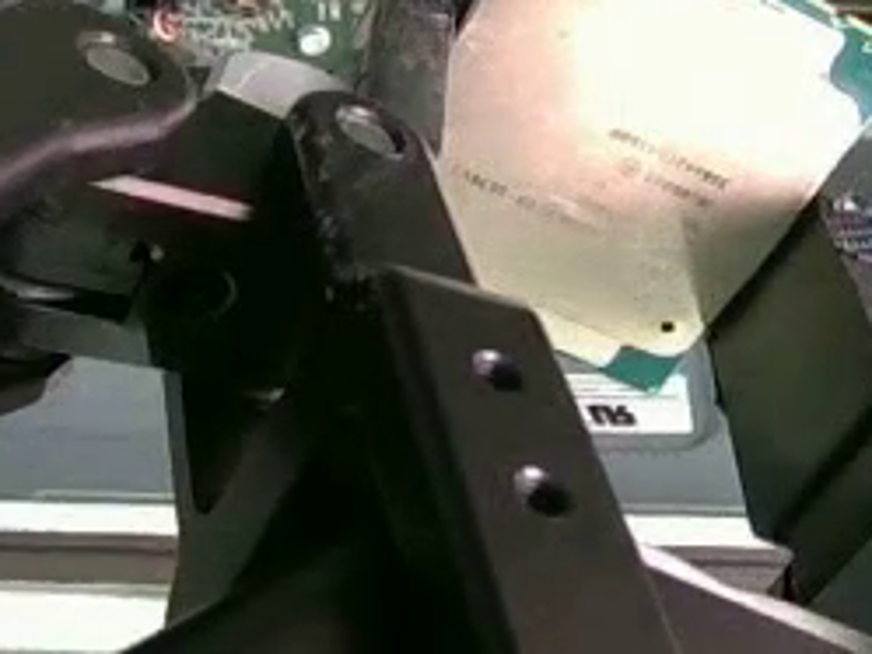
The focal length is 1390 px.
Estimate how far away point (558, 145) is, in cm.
14.6
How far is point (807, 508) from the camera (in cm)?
13.3
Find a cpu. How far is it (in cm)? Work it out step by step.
Pixel: (646, 148)
Edges: (449, 46), (786, 225)
Size in the image = √((786 − 449)² + (225 − 46)²) = 382 px
Physical size ≈ 4.2 cm
Depth = focal length × physical size / size in the image = 1390 × 4.2 / 382 = 15.3 cm
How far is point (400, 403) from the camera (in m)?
0.08
